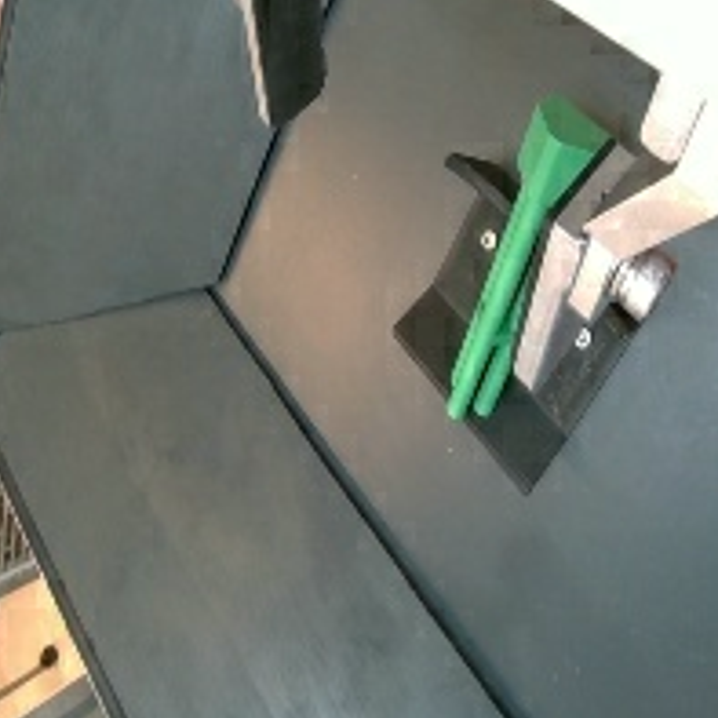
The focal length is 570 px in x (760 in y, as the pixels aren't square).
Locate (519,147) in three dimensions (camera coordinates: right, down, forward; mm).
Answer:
(105, -104, 363)

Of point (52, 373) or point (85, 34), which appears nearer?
point (85, 34)

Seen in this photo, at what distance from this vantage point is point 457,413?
1.149ft

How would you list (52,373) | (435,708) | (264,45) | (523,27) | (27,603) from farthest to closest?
(27,603)
(52,373)
(435,708)
(523,27)
(264,45)

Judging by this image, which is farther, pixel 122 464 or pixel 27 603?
pixel 27 603

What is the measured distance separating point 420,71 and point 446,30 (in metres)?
0.027

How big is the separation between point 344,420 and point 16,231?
0.311 m

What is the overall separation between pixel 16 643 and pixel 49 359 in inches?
101.80

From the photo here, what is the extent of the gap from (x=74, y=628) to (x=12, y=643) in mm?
2670

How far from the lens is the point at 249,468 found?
474mm

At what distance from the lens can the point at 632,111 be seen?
323mm

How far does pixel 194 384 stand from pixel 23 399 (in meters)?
0.154

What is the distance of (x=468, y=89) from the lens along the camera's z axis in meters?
0.377

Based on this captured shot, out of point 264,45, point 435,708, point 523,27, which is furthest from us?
point 435,708

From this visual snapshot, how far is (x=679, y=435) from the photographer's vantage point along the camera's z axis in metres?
0.330

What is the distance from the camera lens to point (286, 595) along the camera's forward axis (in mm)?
440

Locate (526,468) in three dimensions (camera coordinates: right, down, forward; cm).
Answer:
(10.4, 5.1, 35.2)

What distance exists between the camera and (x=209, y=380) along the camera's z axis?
50.3cm

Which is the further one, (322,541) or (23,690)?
(23,690)

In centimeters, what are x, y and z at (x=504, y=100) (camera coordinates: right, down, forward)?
(9.6, -12.8, 36.4)

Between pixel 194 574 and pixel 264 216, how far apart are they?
226mm

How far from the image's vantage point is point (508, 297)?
0.301 metres

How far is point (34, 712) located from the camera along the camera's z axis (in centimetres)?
45.0
